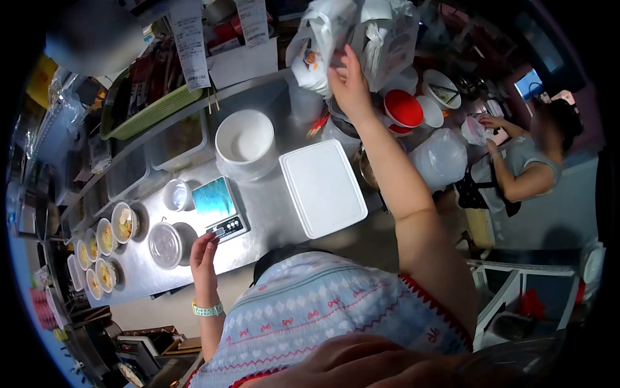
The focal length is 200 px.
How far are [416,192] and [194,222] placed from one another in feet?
2.21

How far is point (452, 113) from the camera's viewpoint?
83.8 centimetres

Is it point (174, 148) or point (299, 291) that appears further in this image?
point (174, 148)

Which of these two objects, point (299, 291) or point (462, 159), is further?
point (462, 159)

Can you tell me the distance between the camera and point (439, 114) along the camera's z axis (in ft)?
2.36

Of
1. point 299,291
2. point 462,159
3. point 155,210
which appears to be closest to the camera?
point 299,291

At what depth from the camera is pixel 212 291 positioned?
0.37m

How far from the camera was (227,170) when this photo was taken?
62.1 cm

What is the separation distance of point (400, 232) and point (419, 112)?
529 mm

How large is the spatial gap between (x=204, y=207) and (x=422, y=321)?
66.9 centimetres

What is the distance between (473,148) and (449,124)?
0.21 metres

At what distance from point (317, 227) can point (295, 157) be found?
21.1cm

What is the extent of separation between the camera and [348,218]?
0.56 meters

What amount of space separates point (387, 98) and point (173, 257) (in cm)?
93.7

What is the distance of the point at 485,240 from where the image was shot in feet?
4.35

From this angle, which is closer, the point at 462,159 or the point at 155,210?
the point at 462,159

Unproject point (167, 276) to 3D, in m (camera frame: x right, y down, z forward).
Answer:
(-0.559, 0.319, 0.594)

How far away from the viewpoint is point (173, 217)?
0.62m

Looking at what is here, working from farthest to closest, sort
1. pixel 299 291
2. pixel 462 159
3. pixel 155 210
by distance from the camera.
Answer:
pixel 155 210
pixel 462 159
pixel 299 291

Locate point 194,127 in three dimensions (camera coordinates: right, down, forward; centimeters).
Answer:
(-45.6, -27.5, 66.9)

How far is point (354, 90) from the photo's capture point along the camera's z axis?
1.000 feet

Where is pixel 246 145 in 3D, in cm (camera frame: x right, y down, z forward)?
(-19.3, -15.7, 58.5)

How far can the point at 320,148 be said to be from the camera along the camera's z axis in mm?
575
